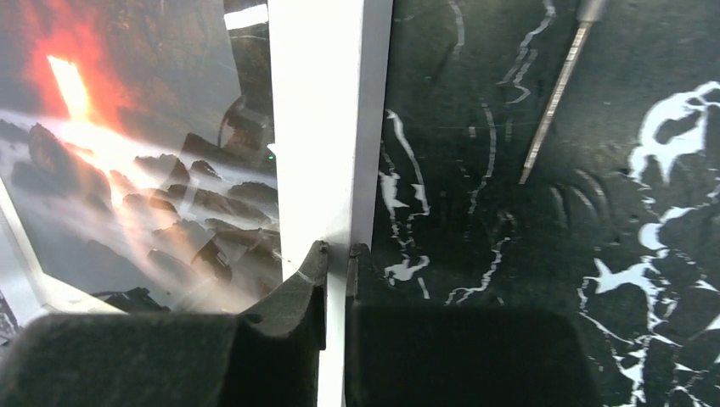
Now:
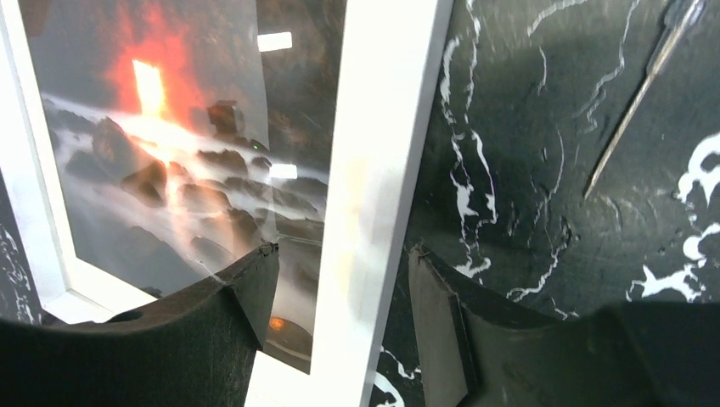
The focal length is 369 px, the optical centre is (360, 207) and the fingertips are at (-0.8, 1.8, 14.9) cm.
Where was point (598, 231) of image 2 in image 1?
[541, 219]
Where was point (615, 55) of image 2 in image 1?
[541, 2]
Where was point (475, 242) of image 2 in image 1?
[408, 237]
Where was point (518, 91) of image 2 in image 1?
[433, 57]
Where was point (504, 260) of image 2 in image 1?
[443, 257]
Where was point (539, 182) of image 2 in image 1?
[469, 166]
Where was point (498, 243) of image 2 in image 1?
[434, 238]
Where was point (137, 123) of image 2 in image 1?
[68, 128]
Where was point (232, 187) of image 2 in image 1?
[177, 196]
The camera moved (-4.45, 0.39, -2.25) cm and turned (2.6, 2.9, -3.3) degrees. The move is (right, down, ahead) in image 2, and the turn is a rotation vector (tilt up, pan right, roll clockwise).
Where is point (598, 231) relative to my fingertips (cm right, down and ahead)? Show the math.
In image 1: (541, 219)
Lens distortion: small
Corrected for the turn = (541, 219) rotated by (-2.6, -2.9, 3.3) degrees = (517, 245)
Shift in x = 517 - 598 = -81 px
Pixels from centre = 517 - 360 = 157 px
Depth = (focal length * move right - pixels from centre * move ahead) / shift = (369 * (-4.45) - 157 * (-2.25)) / (-81) = (-1642.05 - (-353.25)) / (-81) = -1288.8 / (-81) = 15.9 cm
Right of the camera = (x - centre x) * depth / focal length = (598 - 360) * 15.9 / 369 = 10.3 cm
Down from the camera = (y - centre y) * depth / focal length = (231 - 207) * 15.9 / 369 = 1.0 cm
From the fingertips = (right, down, depth) - fingertips = (10.3, 1.0, 15.9) - (-0.8, 1.8, 14.9) = (11.1, -0.8, 1.0) cm
Would the fingertips close on that exact spot? no
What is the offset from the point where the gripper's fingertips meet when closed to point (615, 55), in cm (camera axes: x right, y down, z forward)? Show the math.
In image 1: (541, 2)
Lens distortion: small
Corrected for the turn = (541, 2) rotated by (-2.6, -2.9, 3.3) degrees = (525, 37)
Shift in x = 525 - 615 = -90 px
Pixels from centre = 525 - 360 = 165 px
Depth = (focal length * move right - pixels from centre * move ahead) / shift = (369 * (-4.45) - 165 * (-2.25)) / (-90) = (-1642.05 - (-371.25)) / (-90) = -1270.8 / (-90) = 14.1 cm
Right of the camera ~ 9.9 cm
Down from the camera ~ -5.9 cm
From the fingertips = (right, down, depth) - fingertips = (9.9, -5.9, 14.1) - (-0.8, 1.8, 14.9) = (10.7, -7.7, -0.8) cm
Would the fingertips close on that exact spot? no
